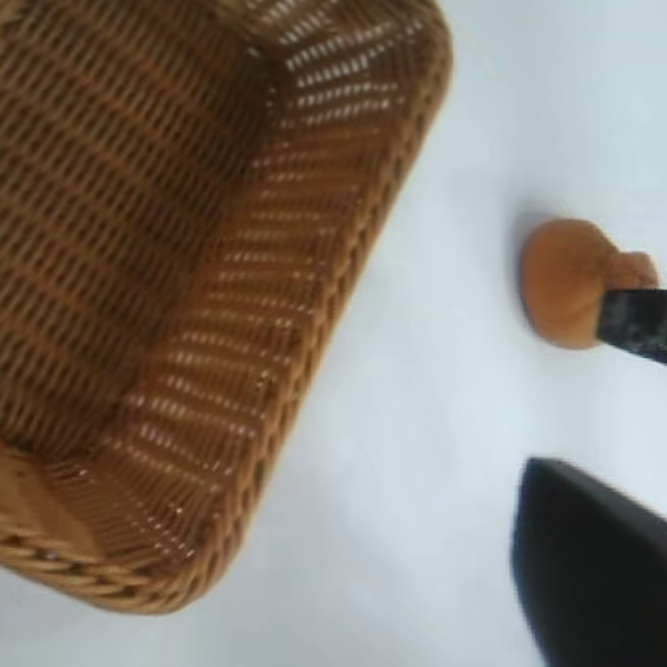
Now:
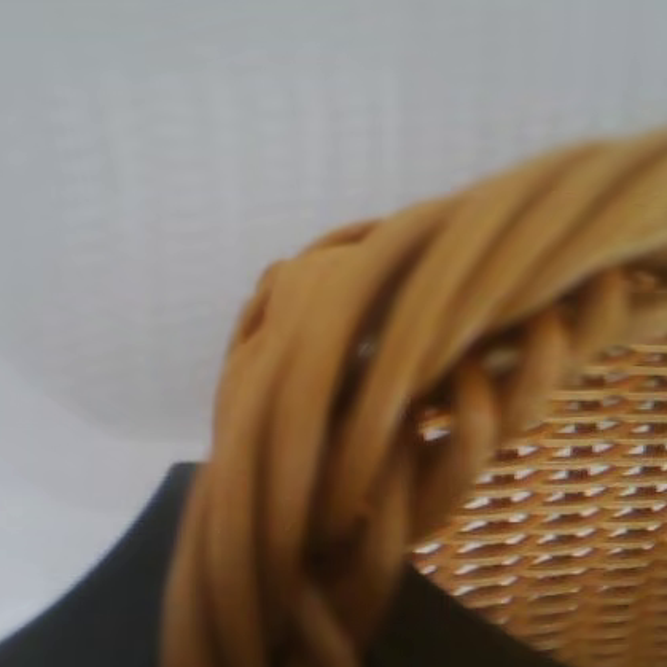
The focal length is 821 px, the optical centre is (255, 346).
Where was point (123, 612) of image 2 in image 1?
on the gripper
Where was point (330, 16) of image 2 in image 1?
out of view
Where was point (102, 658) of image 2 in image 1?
on the gripper
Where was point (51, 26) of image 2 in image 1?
out of view
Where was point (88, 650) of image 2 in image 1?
on the gripper
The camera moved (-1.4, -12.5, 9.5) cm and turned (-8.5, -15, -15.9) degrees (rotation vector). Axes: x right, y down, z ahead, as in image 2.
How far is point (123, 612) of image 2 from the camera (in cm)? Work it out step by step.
Same point in image 1: it moves with the camera, so can't triangulate
Estimated depth ≈ 7.7 cm
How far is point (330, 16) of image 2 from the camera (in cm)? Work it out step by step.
Same point in image 1: out of view, so can't triangulate
Estimated depth ≈ 22.5 cm
